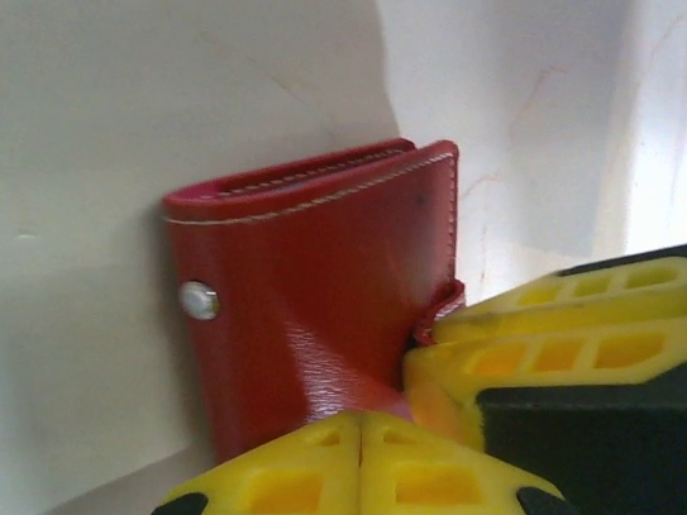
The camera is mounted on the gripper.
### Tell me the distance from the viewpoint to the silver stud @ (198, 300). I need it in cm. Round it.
8cm from the camera.

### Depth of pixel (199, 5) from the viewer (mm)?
Pixel (199, 5) sits about 83mm away.

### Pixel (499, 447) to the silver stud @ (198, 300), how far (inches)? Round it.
Looks like 2in.

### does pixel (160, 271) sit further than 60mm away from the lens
yes

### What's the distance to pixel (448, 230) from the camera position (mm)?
The depth is 127mm.

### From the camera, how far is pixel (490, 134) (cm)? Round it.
About 16cm.

